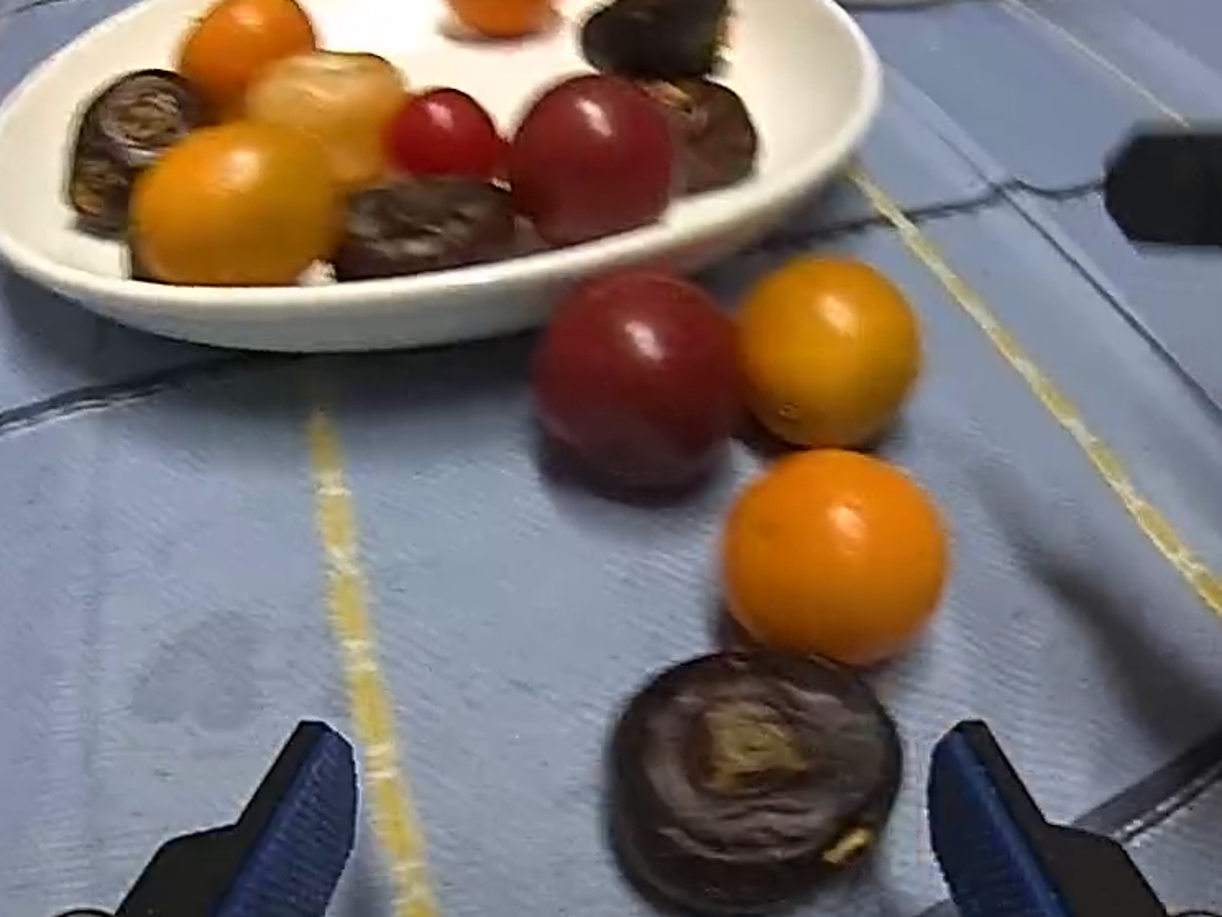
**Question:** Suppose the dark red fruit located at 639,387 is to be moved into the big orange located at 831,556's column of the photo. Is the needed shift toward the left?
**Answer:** No.

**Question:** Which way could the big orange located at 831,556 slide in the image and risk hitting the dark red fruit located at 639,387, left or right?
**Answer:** Left.

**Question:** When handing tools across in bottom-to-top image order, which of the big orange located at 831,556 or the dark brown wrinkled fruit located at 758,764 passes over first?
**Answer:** The dark brown wrinkled fruit.

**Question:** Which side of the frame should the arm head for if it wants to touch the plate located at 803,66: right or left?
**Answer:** Right.

